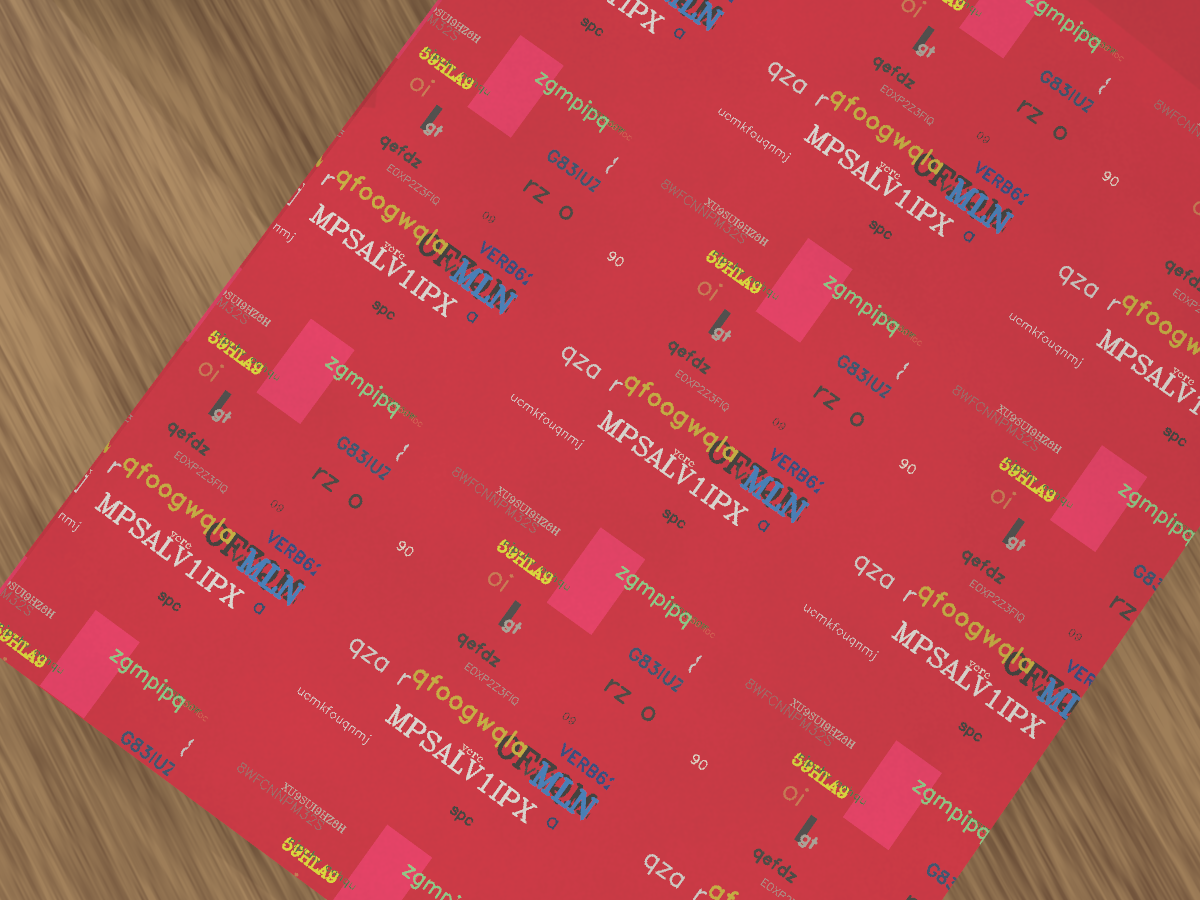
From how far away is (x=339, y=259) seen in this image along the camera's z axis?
22.7 cm

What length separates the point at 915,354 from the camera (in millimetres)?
226

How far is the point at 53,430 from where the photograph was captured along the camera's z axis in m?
0.247

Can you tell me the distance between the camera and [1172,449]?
0.225 m

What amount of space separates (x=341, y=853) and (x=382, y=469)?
0.219 feet

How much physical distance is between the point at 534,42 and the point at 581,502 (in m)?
0.083

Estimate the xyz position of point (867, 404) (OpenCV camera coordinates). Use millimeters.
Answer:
(47, -8, 226)

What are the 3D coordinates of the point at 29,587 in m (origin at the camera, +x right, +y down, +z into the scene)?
(-0.100, 0.024, 0.224)

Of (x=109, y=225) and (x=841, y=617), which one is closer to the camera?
(x=841, y=617)

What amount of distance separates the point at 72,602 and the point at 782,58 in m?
0.159

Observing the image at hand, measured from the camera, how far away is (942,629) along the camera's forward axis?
0.733ft

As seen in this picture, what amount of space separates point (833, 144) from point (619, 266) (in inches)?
1.74

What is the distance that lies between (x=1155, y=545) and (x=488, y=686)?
0.392ft

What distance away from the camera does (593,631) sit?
0.733 feet

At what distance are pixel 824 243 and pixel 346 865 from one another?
137 mm

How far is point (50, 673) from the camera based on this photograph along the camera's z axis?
0.732ft

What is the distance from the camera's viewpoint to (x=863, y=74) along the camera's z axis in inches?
9.03

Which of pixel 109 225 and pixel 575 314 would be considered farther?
pixel 109 225

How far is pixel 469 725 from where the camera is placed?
0.222 metres

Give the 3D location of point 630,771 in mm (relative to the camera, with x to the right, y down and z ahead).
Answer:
(5, 56, 222)

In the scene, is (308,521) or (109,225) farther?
(109,225)
